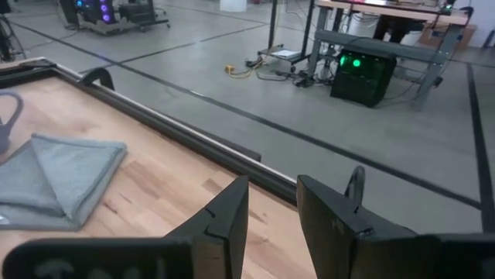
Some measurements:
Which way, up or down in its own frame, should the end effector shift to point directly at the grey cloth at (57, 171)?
down
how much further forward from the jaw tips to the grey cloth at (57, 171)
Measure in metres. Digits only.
0.201
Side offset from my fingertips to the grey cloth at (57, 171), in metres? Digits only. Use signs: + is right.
-0.266
